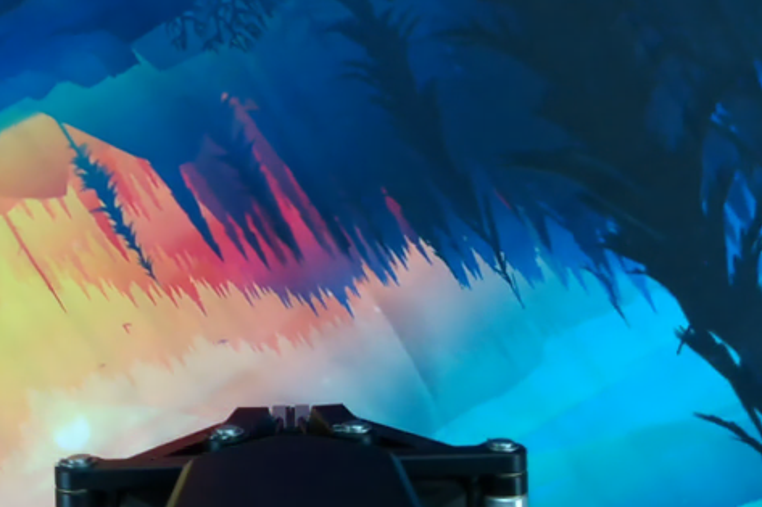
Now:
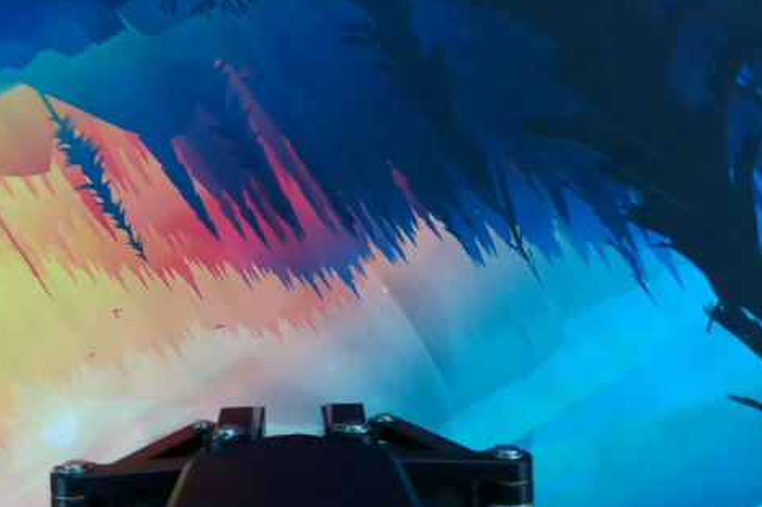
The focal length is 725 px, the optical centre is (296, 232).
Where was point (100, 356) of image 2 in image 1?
[111, 367]
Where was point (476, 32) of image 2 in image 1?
[466, 70]
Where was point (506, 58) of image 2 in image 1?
[494, 95]
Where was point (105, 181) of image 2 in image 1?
[118, 204]
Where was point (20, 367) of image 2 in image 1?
[35, 376]
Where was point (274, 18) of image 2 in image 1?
[278, 54]
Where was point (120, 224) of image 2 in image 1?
[131, 245]
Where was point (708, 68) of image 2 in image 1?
[683, 107]
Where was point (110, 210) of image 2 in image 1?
[122, 231]
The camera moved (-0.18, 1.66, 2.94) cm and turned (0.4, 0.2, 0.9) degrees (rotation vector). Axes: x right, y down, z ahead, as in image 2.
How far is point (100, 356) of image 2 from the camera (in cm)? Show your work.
In image 1: (111, 367)
Lens distortion: small
With the camera's turn undone = (111, 367) rotated by (-0.4, -0.2, -0.9) degrees = (110, 375)
Shift in y = 375 − 356 = 19 px
Pixels from centre = 375 − 232 = 143 px
Depth = (focal length × move down − pixels from centre × move ahead) / shift = (725 × 1.66 − 143 × 2.94) / 19 = (1203.5 − 420.42) / 19 = 783.08 / 19 = 41.2 cm
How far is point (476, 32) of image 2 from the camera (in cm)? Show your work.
In image 1: (466, 70)
Lens distortion: small
With the camera's turn undone = (466, 70) rotated by (-0.4, -0.2, -0.9) degrees = (461, 73)
Shift in y = 73 − 32 = 41 px
Pixels from centre = 73 − 232 = -159 px
Depth = (focal length × move down − pixels from centre × move ahead) / shift = (725 × 1.66 − (-159) × 2.94) / 41 = (1203.5 − (-467.46)) / 41 = 1670.96 / 41 = 40.8 cm
